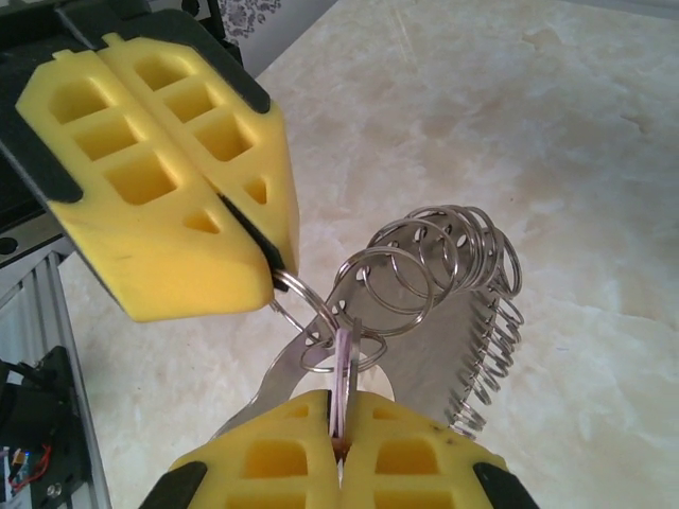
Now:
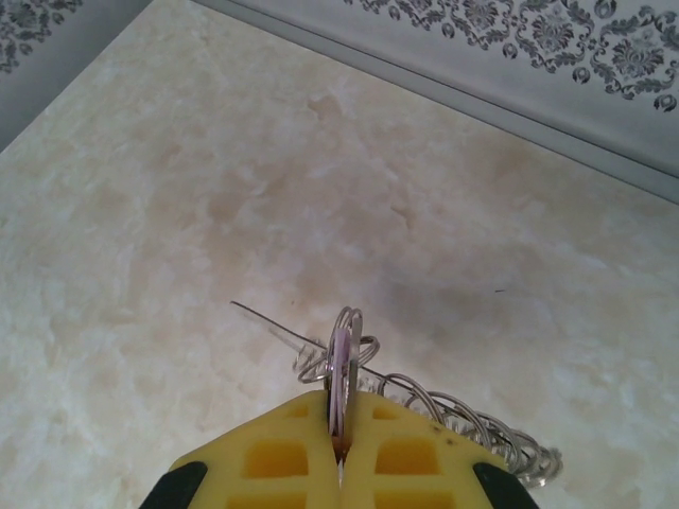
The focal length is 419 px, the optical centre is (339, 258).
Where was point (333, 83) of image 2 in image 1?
[550, 17]
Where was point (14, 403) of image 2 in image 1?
hidden
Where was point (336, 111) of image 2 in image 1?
[554, 41]
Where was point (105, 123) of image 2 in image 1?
[322, 71]
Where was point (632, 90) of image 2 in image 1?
out of view
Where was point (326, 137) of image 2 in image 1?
[543, 63]
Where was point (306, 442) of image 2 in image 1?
on the gripper
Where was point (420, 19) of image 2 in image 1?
out of view
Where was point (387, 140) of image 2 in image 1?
[614, 59]
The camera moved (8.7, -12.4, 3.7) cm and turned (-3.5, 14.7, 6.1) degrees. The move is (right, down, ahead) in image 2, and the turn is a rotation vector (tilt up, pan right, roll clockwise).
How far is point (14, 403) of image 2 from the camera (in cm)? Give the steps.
Match in image 1: hidden, so can't triangulate
Depth ≈ 38.8 cm
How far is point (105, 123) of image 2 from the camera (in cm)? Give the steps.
Match in image 1: (322, 71)
Lens distortion: small
Corrected for the turn = (322, 71) rotated by (3.5, -14.7, -6.1) degrees = (185, 38)
Parallax in y = 38 − 123 = -85 px
Pixels from centre = 38 − 258 = -220 px
Depth = (focal length × move down − pixels from centre × move ahead) / parallax = (419 × (-12.4) − (-220) × 3.7) / (-85) = (-5195.6 − (-814)) / (-85) = -4381.6 / (-85) = 51.5 cm
